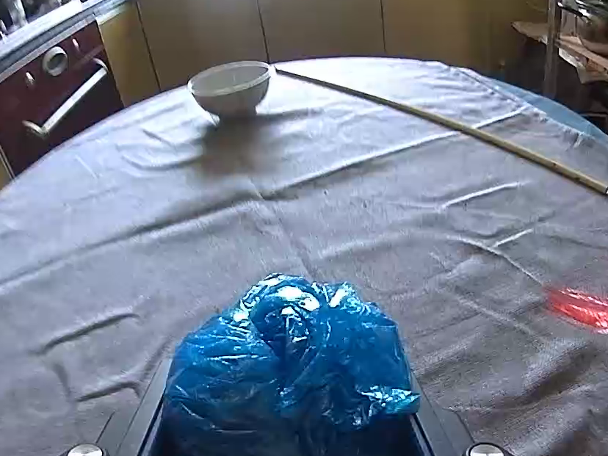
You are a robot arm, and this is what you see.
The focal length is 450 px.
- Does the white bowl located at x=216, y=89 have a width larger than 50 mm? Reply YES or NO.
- YES
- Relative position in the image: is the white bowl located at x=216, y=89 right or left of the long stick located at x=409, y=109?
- left
